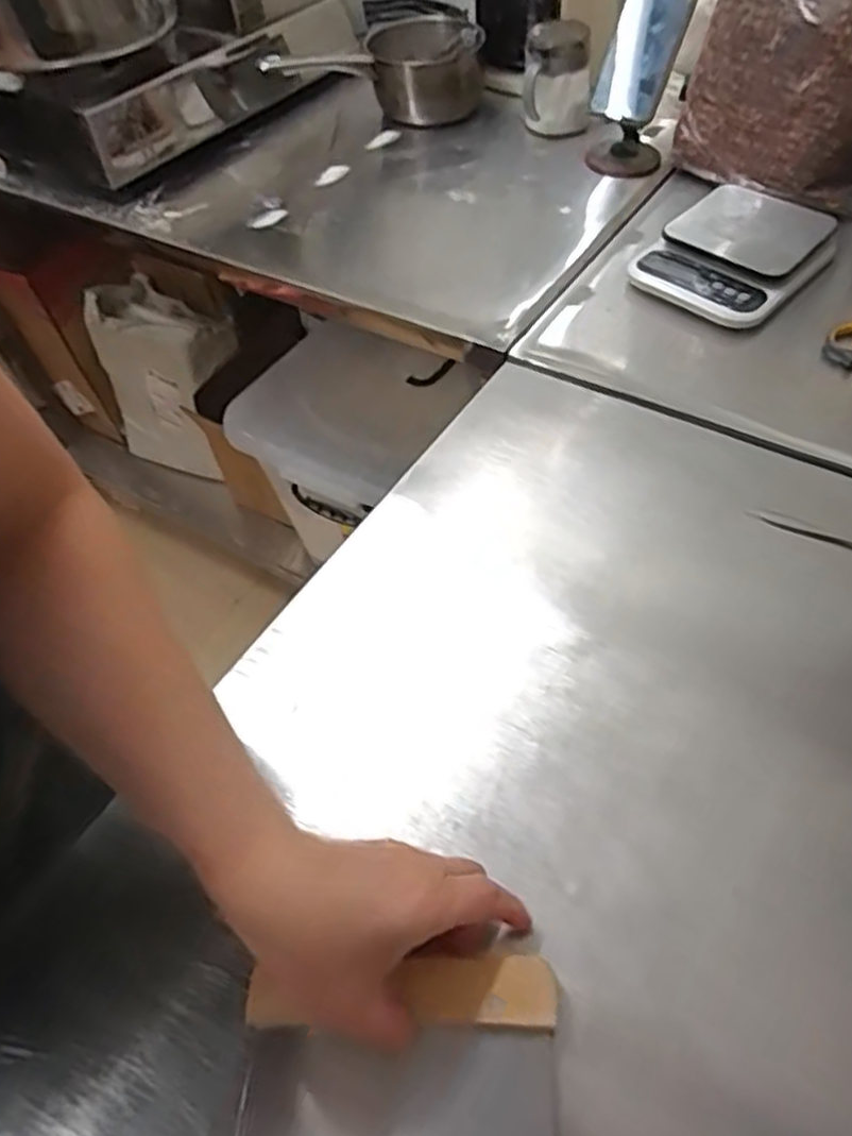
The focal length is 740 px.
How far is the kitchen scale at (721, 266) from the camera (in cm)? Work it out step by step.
Edges: (628, 278), (839, 223)
Real size: about 22.2 cm
Apparent size = sqrt((839 - 628)^2 + (278 - 223)^2) = 218 px
Distance = focal length * real size / apparent size = 740 * 22.2 / 218 = 75.4 cm
